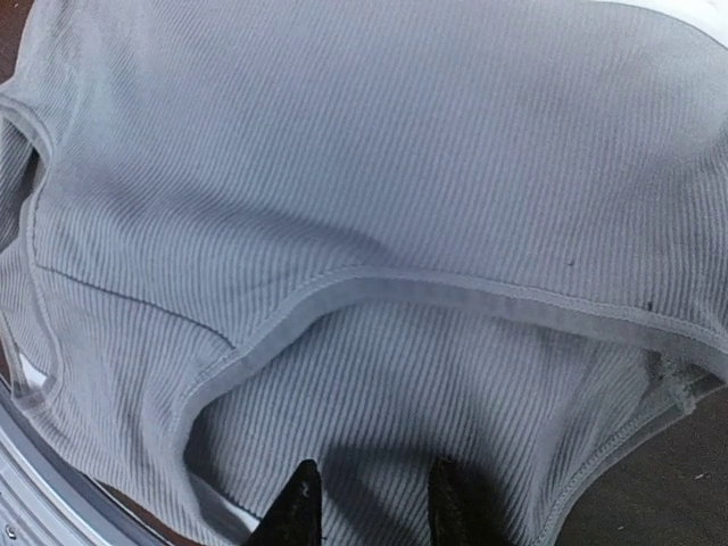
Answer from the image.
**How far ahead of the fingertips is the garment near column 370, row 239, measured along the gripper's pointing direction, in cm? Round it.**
around 3 cm

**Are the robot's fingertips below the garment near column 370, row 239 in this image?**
yes

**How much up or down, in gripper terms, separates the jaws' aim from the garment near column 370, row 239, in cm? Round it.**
6 cm up

